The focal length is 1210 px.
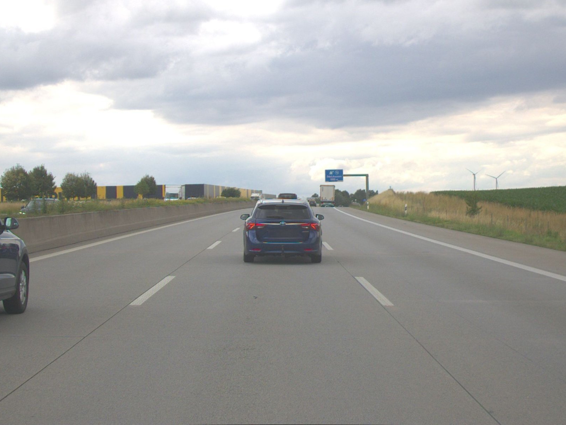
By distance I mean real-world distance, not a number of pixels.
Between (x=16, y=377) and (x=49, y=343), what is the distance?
2374mm

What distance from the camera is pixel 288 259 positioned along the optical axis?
2821 cm

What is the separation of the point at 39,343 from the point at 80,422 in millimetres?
4413

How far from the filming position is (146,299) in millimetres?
17399

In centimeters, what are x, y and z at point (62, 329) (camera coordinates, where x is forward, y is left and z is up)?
(1359, 247, -130)

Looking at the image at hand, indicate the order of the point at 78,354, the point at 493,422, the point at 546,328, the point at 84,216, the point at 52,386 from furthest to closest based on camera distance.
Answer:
the point at 84,216 → the point at 546,328 → the point at 78,354 → the point at 52,386 → the point at 493,422

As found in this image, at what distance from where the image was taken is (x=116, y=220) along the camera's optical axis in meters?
45.2

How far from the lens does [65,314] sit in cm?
1520

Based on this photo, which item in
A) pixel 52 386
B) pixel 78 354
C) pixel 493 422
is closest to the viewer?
pixel 493 422

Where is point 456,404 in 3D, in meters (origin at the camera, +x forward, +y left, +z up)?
(8.94, -1.28, -1.40)

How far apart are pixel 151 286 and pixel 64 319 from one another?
215 inches

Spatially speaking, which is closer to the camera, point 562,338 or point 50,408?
point 50,408

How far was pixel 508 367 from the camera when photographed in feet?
35.4

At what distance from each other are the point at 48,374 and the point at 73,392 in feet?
3.28

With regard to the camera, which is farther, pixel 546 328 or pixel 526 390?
pixel 546 328

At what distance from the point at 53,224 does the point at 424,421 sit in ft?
86.8

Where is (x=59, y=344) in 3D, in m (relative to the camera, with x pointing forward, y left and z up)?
(12.17, 2.24, -1.31)

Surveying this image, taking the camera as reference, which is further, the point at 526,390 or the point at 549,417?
the point at 526,390

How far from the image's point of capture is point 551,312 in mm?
16012

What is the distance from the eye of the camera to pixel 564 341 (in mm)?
12839

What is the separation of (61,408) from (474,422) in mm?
2905

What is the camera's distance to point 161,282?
68.8 feet

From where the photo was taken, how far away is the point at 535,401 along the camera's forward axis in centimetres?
912
